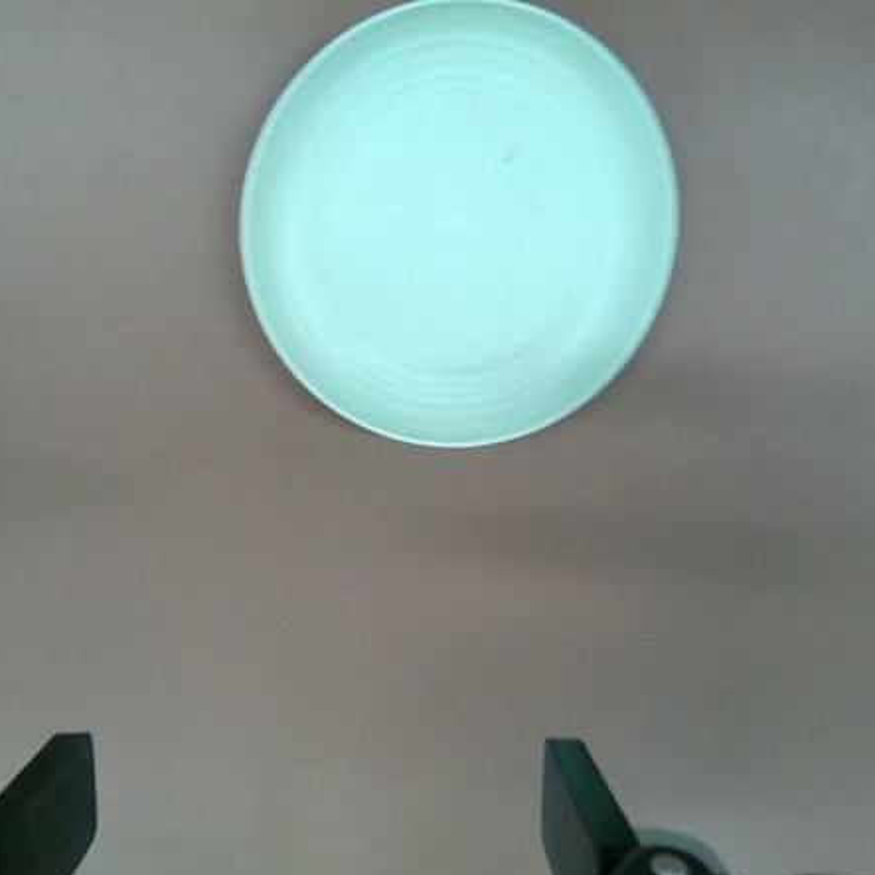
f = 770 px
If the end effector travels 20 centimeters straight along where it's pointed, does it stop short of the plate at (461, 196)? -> Yes
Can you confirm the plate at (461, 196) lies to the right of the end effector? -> Yes
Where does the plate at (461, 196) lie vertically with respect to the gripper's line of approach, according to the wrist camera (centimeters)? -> Up by 18.1 centimeters
